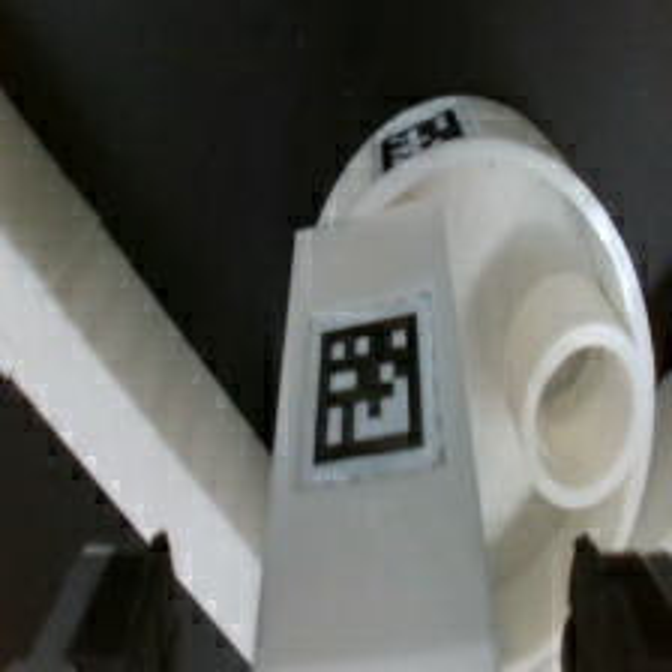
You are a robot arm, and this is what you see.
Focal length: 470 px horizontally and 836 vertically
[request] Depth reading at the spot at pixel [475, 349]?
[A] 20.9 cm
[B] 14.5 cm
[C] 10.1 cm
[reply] B
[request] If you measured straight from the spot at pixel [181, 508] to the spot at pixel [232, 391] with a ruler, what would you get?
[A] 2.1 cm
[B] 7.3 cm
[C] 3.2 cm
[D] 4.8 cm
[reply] C
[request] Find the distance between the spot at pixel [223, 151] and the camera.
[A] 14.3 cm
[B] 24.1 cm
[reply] A
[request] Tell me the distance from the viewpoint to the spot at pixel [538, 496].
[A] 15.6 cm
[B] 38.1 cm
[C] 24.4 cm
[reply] A
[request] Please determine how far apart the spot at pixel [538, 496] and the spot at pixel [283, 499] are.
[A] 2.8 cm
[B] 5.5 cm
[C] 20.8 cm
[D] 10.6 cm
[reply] D
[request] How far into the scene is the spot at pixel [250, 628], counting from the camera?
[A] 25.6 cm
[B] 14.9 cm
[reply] B
